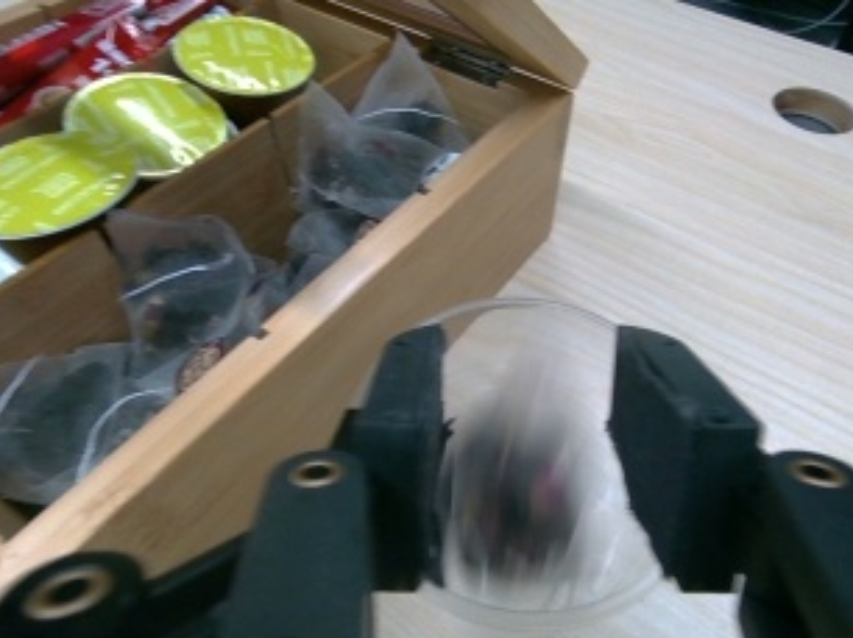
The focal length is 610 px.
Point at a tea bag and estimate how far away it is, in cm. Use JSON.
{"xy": [405, 104], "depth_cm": 22.9}
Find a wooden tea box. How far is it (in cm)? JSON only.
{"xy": [165, 497], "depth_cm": 13.9}
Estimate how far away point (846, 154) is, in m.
0.34
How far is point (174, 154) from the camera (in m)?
0.22
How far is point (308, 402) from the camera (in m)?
0.17
